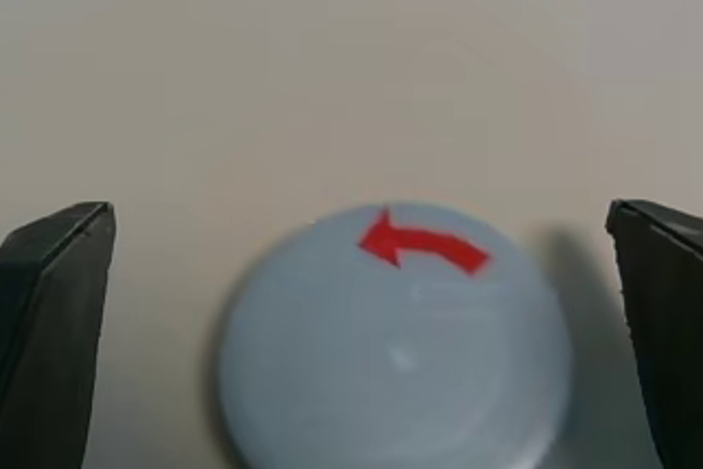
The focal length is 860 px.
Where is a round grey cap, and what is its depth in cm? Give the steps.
Pixel: (395, 369)
Edges: (218, 384), (570, 363)
Span in pixels = √((570 − 218)² + (384 − 363)²) = 353 px
True span ≈ 5.2 cm
Depth = focal length × true span ÷ span in pixels = 860 × 5.2 ÷ 353 = 12.7 cm
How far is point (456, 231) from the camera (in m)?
0.14
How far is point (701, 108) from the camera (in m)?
0.14
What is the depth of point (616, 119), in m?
0.14
